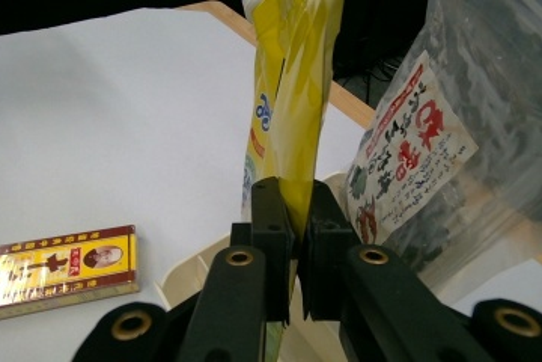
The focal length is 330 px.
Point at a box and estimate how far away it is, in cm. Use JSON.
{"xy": [48, 273], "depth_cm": 27.6}
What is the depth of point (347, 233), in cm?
7.9
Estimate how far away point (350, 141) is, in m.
0.454
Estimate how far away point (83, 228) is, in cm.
33.2
